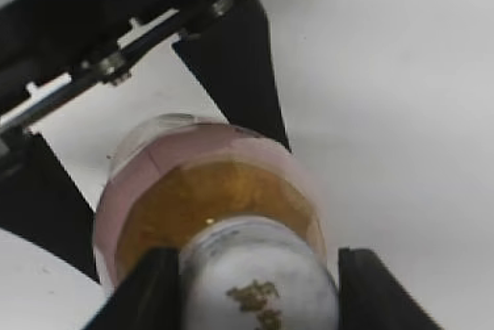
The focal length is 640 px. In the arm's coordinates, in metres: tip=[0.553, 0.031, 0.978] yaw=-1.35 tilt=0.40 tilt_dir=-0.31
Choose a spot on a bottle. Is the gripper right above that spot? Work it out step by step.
Bottle: pixel (209, 189)
Where the gripper would land: (261, 302)
Gap right in the picture ≈ -0.006 m
Gap up in the picture ≈ 0.019 m
Picture right, in the arm's axes = (cos(yaw), sin(yaw)) = (cos(-1.35), sin(-1.35)) = (0.219, -0.976)
Picture up, in the arm's axes = (-sin(yaw), cos(yaw)) = (0.976, 0.219)
Move = gap right × picture right + gap up × picture up = -0.006 × (0.219, -0.976) + 0.019 × (0.976, 0.219) = (0.017, 0.010) m
Target = tip + move = (0.553, 0.031) + (0.017, 0.010) = (0.570, 0.041) m
Length of the move = √(0.017² + 0.010²) = 0.01972 m
Lined up (within 0.02 m)? 0.01972 < 0.02, so yes
